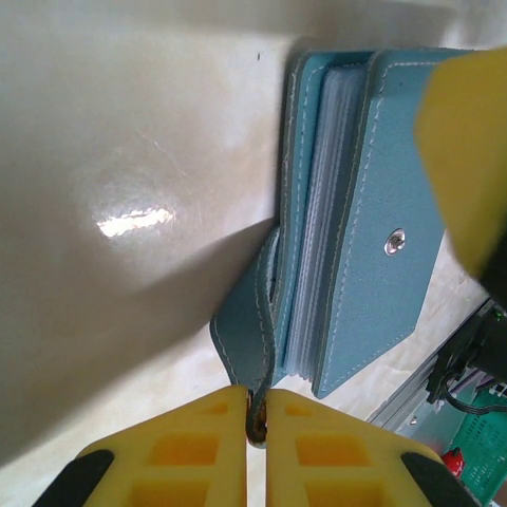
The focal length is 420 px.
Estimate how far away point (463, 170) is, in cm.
6.8
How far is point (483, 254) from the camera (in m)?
0.07
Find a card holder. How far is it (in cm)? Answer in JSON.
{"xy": [377, 235], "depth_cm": 11.6}
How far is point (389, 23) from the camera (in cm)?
11.3
